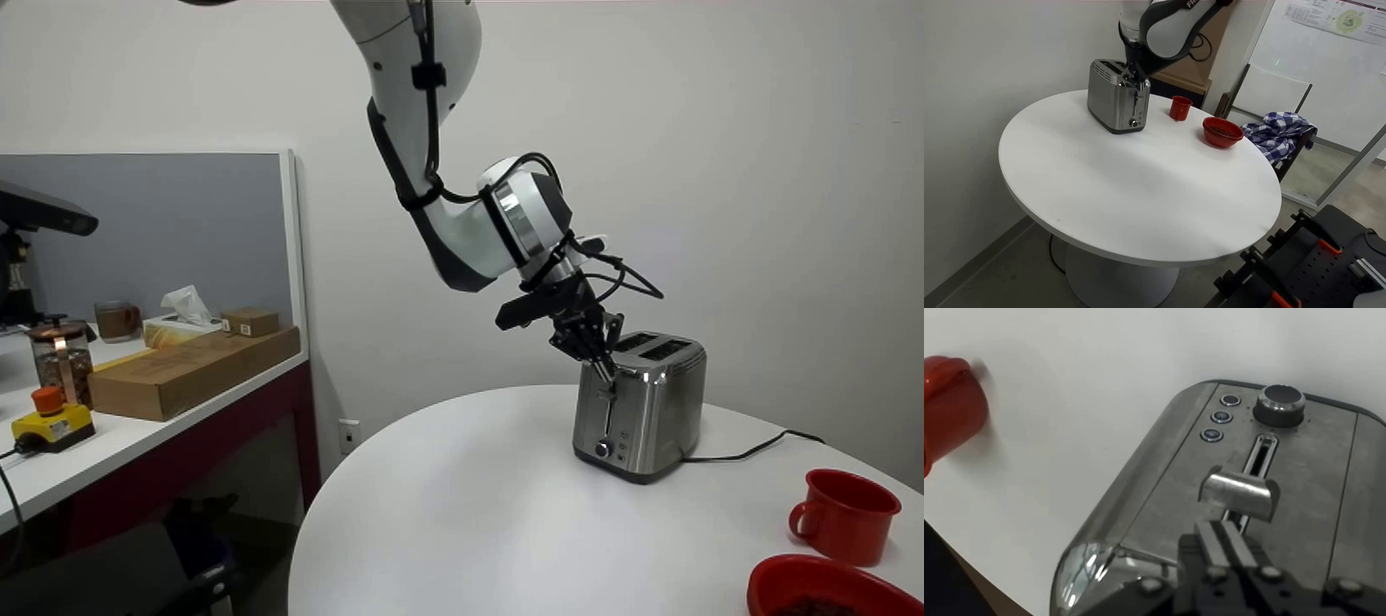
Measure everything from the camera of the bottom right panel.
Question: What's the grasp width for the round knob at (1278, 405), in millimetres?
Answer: 26 millimetres.

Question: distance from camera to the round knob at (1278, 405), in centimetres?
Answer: 24.8 centimetres.

